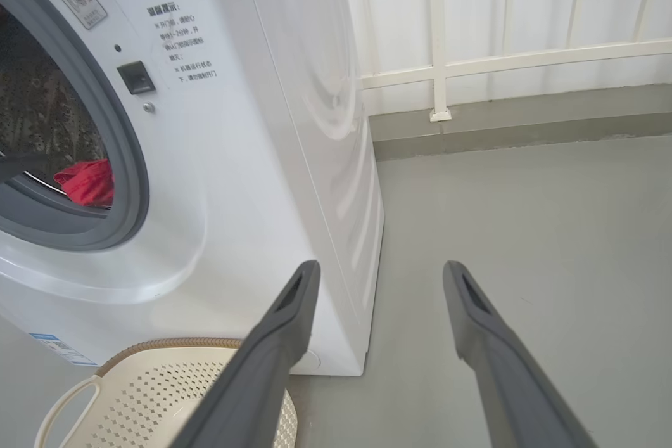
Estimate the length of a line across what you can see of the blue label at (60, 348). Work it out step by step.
Actual span ≈ 10.6 cm
Endpoints: (36, 332), (88, 366)
Apparent span = √((88 - 36)² + (366 - 332)²) = 62 px
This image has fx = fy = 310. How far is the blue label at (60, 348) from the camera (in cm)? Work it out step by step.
Distance from the camera = focal length · actual span / apparent span = 310 · 10.6 / 62 = 53.0 cm
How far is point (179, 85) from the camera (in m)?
0.21
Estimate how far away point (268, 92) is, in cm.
23.1
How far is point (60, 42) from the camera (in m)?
0.21
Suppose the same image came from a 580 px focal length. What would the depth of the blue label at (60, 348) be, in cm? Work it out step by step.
Distance from the camera = focal length · actual span / apparent span = 580 · 10.6 / 62 = 99.2 cm
